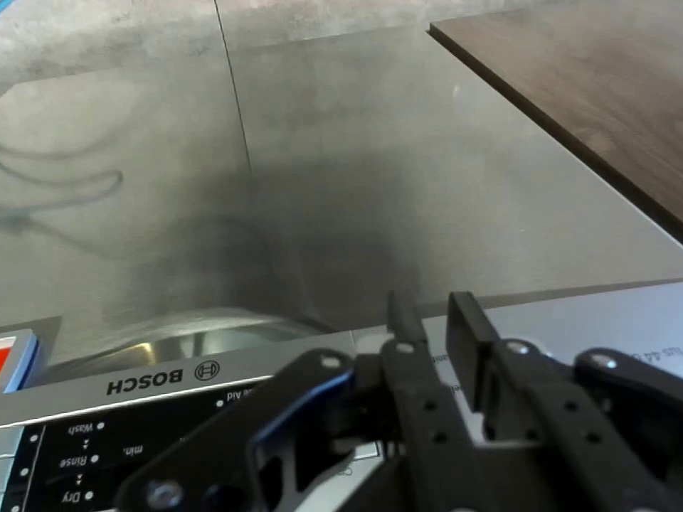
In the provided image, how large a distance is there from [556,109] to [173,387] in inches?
16.41

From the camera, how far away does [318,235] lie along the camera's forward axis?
0.351 meters

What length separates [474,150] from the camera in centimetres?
42.4

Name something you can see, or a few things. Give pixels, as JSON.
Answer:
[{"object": "black panel", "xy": [166, 434]}]

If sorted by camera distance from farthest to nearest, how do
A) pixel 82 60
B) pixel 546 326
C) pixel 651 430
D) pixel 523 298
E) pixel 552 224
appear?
pixel 82 60, pixel 552 224, pixel 523 298, pixel 546 326, pixel 651 430

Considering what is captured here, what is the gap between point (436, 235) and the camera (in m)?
0.335

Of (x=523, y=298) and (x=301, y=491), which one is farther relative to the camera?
(x=523, y=298)

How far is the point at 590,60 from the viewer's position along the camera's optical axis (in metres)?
0.583

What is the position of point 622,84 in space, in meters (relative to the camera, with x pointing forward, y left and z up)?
(0.512, -0.274, 0.167)

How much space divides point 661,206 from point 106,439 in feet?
1.151

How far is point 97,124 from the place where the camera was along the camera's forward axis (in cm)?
57.9

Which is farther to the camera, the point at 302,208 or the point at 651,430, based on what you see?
the point at 302,208

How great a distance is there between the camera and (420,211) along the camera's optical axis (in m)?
0.360

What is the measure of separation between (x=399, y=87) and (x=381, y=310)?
0.359m

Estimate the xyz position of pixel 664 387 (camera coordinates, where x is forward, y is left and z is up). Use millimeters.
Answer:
(110, -68, -28)

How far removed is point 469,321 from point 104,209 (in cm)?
35.5

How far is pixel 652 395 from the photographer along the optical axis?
108mm

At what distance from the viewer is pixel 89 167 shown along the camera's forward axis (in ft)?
1.593
